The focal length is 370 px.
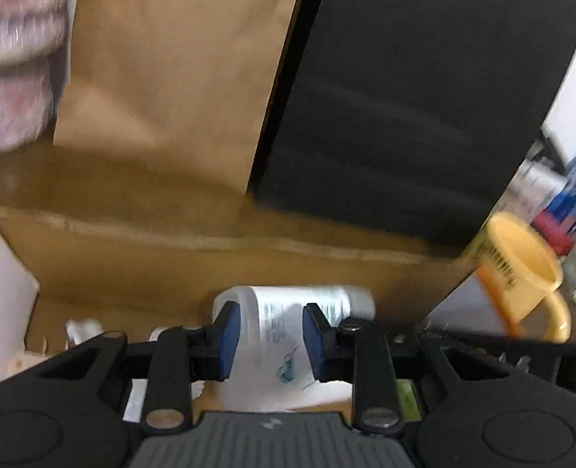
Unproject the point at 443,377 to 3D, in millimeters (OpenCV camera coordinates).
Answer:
(35, 33, 73)

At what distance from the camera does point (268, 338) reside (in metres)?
0.15

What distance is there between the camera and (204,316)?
222mm

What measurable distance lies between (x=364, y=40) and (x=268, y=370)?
0.23 metres

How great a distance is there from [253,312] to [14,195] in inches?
9.35

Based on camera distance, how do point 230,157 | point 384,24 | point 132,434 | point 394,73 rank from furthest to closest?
point 230,157 > point 394,73 > point 384,24 > point 132,434

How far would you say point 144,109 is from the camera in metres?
0.29

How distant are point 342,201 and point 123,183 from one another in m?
0.20

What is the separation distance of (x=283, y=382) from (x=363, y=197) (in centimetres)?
22.2

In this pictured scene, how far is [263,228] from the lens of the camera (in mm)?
314

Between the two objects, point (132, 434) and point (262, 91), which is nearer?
point (132, 434)

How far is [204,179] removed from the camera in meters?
0.33

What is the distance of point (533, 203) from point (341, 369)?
16.21 inches

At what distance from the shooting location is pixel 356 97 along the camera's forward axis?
27.3 centimetres

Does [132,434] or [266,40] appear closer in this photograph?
[132,434]

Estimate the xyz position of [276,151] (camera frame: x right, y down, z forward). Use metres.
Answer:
(-0.010, -0.069, 0.301)

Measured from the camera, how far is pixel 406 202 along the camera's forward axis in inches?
13.44

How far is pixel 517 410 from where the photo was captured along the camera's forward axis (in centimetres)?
5.5

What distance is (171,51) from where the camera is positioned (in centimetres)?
26.7

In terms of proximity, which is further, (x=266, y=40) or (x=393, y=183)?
(x=393, y=183)

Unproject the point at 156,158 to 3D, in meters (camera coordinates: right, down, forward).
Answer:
(-0.119, -0.068, 0.313)

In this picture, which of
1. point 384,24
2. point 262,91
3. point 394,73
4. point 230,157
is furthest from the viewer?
point 230,157

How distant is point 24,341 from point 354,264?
199mm
